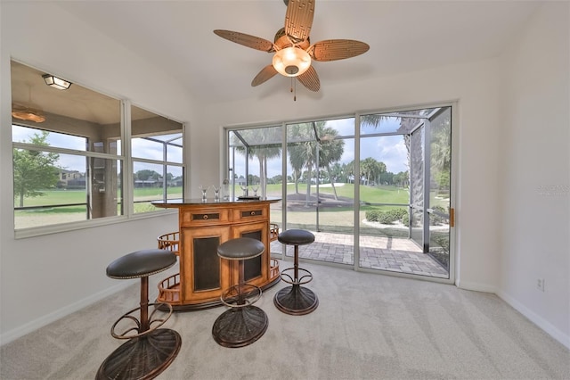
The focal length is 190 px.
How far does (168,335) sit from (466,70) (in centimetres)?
434

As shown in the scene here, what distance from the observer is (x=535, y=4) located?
179cm

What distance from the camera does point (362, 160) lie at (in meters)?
3.10

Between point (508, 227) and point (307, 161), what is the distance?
106 inches

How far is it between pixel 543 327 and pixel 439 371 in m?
1.31

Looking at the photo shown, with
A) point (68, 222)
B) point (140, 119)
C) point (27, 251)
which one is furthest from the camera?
point (140, 119)

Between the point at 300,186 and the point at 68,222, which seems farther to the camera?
the point at 300,186

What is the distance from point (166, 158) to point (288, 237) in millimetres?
2597

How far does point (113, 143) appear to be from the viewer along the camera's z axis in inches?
99.8

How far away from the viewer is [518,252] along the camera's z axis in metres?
2.08

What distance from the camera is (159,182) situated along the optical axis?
324 cm

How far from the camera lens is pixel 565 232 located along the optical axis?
5.31ft

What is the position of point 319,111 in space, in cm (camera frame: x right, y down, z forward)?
(55, -127, 311)

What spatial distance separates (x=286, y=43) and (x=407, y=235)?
341cm

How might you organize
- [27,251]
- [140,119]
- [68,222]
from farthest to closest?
[140,119]
[68,222]
[27,251]

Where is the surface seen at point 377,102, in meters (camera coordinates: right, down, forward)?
(1.35, -1.29, 2.83)

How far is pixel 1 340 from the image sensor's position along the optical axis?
1593mm

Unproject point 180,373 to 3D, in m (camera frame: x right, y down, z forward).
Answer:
(-0.74, 1.29, 1.36)

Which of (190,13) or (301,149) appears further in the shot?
(301,149)

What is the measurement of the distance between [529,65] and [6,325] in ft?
17.7

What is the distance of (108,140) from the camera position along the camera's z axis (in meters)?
2.48

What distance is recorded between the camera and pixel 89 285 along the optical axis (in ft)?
7.16

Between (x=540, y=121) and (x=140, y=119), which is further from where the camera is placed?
(x=140, y=119)
